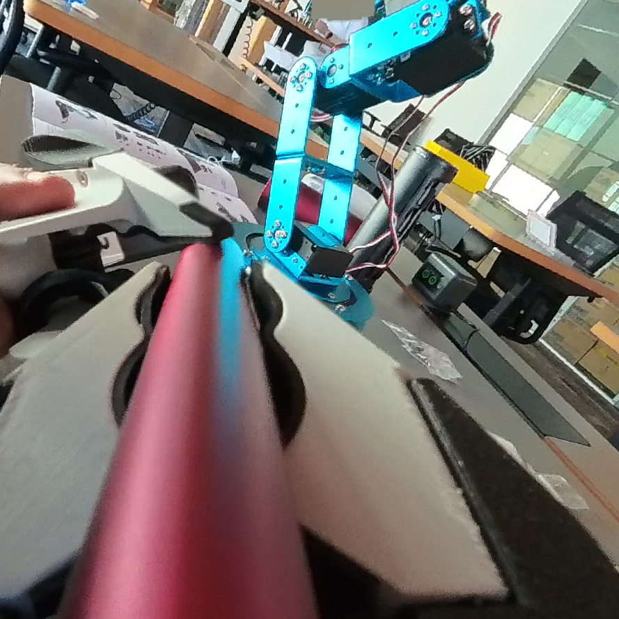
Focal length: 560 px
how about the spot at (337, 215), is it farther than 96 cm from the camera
no
